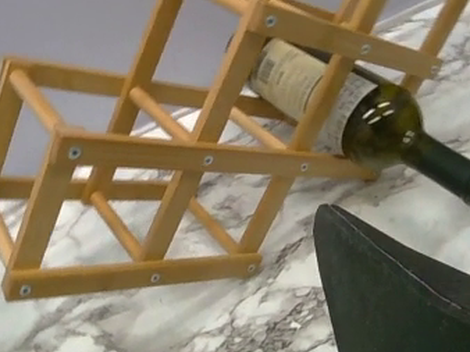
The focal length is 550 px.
Question: Compared to the bottle seen at [374, 121], does the pale paper label seen at [288, 73] lie to the left or the right in this wrist-camera image?
Answer: left

Question: Would advancing the gripper 0.09m along its pointing direction leave the fingertips short of the point level with the bottle seen at [374, 121]? Return a boolean.
Answer: true

Question: Would a 0.64m advance along the gripper axis move the fingertips beyond the level of the pale paper label seen at [288, 73]? Return a boolean.
Answer: true

